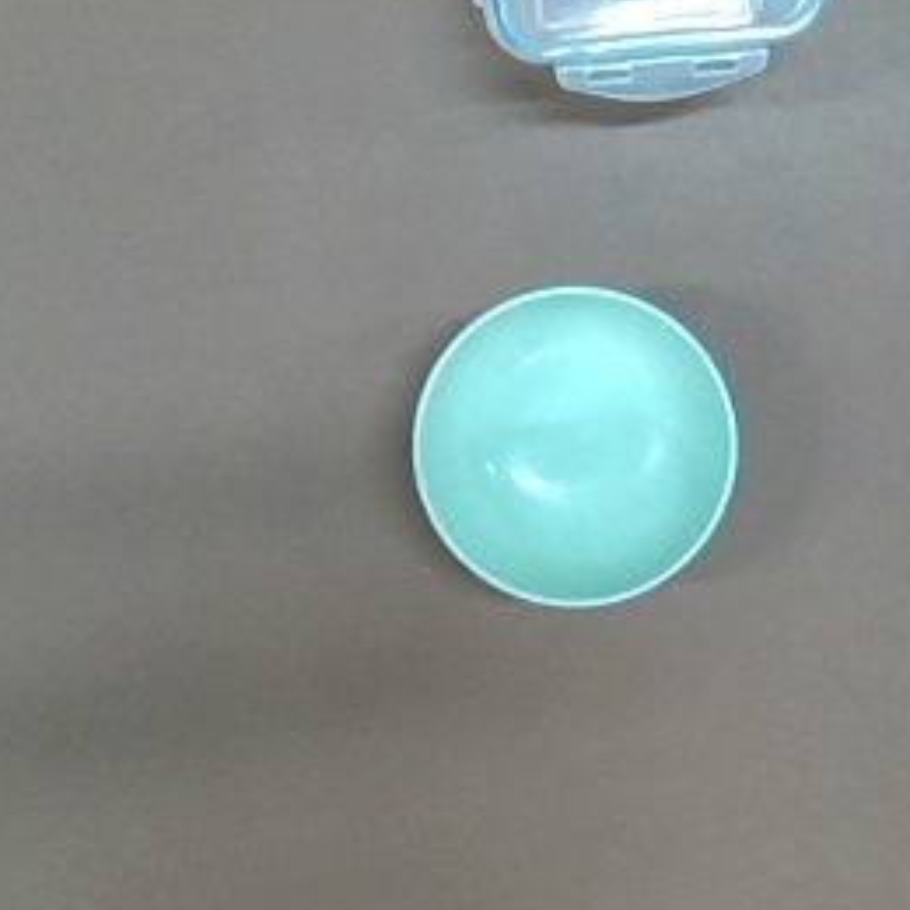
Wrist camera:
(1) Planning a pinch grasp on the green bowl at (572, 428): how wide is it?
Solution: approximately 14.1 centimeters
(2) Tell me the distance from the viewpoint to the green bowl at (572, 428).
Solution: approximately 60.8 centimeters
